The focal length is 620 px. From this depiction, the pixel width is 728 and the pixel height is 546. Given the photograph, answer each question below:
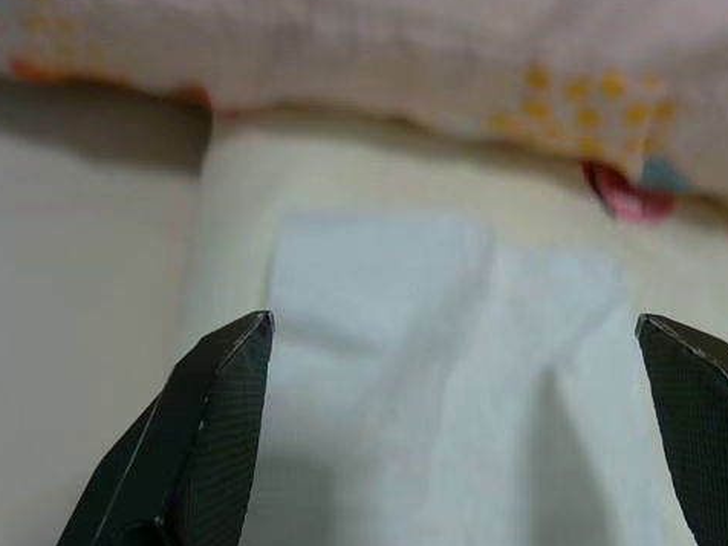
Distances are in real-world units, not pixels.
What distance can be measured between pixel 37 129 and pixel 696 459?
0.731ft

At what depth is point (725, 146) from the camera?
17.8cm

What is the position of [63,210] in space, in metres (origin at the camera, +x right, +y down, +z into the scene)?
(-0.098, -0.021, 0.208)

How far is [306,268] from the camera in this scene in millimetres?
163

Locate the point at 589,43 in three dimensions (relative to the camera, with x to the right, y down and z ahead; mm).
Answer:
(59, -60, 156)

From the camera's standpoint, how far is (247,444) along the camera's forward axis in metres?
0.097

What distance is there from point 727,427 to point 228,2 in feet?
0.466

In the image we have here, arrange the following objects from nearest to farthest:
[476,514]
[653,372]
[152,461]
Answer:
[152,461] → [653,372] → [476,514]

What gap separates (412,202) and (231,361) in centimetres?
10.7

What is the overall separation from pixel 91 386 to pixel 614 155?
0.171 meters

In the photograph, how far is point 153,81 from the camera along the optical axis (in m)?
0.192

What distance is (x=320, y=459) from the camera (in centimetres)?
14.0

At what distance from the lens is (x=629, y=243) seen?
0.202 metres

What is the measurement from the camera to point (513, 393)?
15.8cm

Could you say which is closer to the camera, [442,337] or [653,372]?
[653,372]

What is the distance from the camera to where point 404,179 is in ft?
0.629
